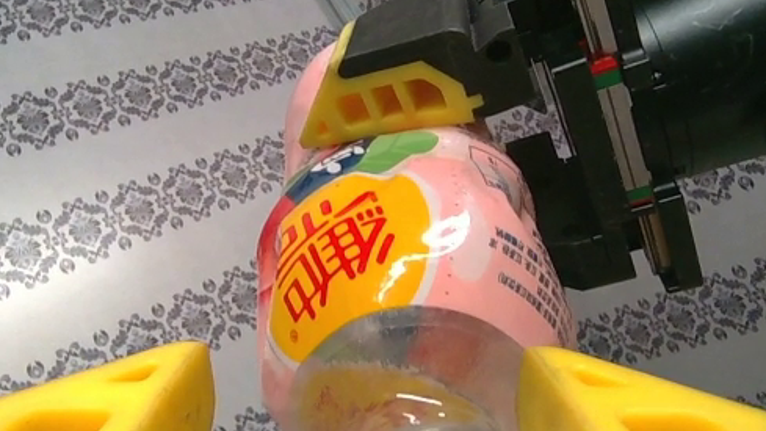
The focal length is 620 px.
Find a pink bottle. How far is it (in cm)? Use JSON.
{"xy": [409, 286], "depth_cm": 10.4}
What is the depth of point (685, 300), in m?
0.679
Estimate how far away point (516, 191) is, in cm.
13.5
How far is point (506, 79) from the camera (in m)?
0.153
